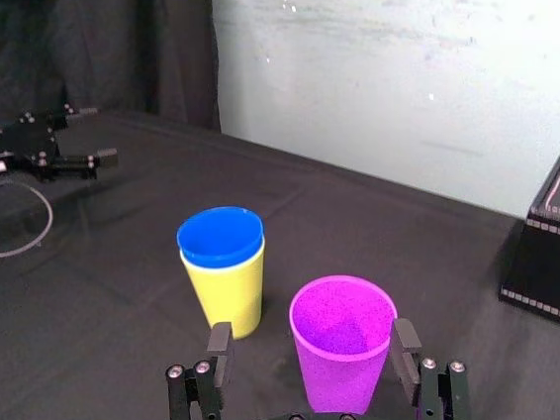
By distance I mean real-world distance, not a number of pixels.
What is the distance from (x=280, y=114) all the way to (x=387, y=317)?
0.793m

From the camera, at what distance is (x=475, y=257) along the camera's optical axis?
1.280ft

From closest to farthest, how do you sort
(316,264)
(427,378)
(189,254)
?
(427,378), (189,254), (316,264)

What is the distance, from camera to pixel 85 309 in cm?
35.9

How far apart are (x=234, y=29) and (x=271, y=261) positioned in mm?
739

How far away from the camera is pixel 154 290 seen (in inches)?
14.79

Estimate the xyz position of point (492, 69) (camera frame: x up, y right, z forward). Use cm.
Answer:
(22.7, 34.4, 61.9)

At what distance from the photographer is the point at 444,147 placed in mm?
727

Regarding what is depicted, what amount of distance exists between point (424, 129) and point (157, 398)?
65.3 cm

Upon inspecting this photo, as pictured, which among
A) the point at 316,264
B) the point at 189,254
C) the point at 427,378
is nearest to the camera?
the point at 427,378

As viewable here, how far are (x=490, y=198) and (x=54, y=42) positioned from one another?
899 mm

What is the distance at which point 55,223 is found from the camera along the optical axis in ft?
1.596

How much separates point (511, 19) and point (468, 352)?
1.716 ft

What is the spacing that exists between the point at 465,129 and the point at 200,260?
0.600 meters

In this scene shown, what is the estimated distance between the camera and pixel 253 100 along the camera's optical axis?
1.007m

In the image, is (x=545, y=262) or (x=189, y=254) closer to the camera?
(x=189, y=254)

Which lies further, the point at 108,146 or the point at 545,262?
the point at 108,146

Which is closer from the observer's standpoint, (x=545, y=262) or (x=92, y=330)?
(x=545, y=262)

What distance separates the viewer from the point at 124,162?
2.071ft

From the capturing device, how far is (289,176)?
560 millimetres

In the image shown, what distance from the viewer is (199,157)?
635 millimetres

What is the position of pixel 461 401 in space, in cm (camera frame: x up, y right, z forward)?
(-6.9, 6.5, 13.7)

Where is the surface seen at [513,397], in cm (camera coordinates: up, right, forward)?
(-13.0, 16.2, 26.4)
